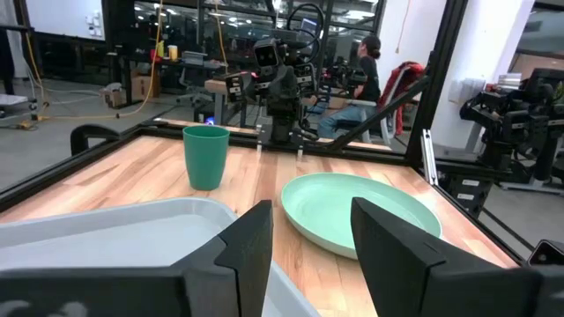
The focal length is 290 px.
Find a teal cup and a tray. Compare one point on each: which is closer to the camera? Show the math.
Teal cup: at (198, 151), depth: about 46.8 cm
Tray: at (145, 234), depth: about 37.0 cm
Compare the depths: 37.0 < 46.8
Closer to the camera: tray
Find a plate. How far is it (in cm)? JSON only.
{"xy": [318, 194], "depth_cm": 52.7}
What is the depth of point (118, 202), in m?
0.437
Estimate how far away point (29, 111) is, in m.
3.336
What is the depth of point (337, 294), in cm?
31.8
